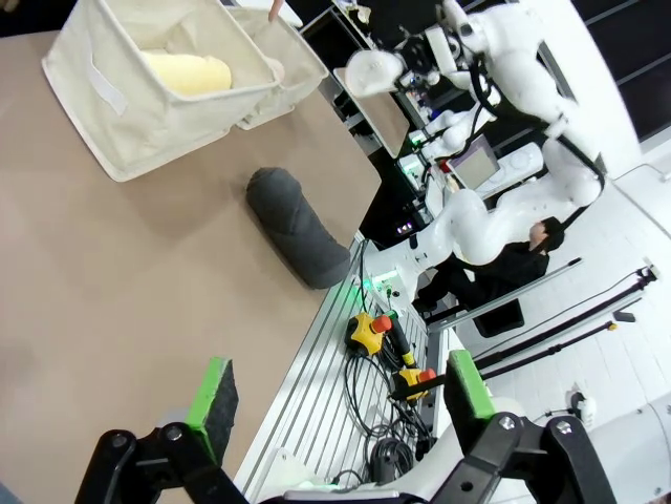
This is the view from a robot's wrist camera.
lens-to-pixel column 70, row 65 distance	32.5 centimeters
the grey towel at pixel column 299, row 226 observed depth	55.7 centimeters
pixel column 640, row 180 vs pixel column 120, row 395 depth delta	289.7 centimeters
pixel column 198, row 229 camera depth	46.6 centimeters
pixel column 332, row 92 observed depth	213.7 centimeters
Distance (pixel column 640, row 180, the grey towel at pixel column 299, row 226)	440.4 centimeters
